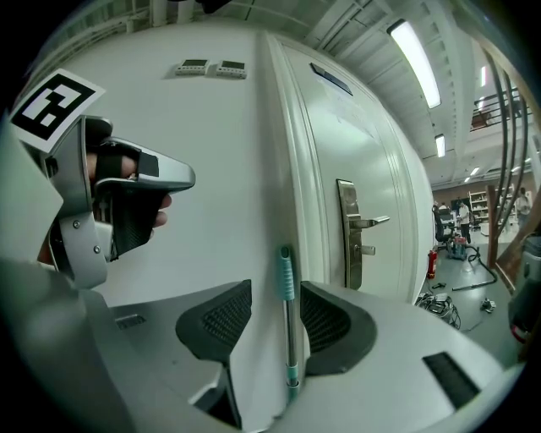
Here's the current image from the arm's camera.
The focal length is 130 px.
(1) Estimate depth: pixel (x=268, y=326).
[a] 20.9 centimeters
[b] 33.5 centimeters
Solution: a
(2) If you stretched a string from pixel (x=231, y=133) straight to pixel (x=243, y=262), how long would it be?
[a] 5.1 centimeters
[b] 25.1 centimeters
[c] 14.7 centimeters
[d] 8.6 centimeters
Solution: b
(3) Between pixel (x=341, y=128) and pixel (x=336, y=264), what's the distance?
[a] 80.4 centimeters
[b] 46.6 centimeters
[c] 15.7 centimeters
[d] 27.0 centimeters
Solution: b
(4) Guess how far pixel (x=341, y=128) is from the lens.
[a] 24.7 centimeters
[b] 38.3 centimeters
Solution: b
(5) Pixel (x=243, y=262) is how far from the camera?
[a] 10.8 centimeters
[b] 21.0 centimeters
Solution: b
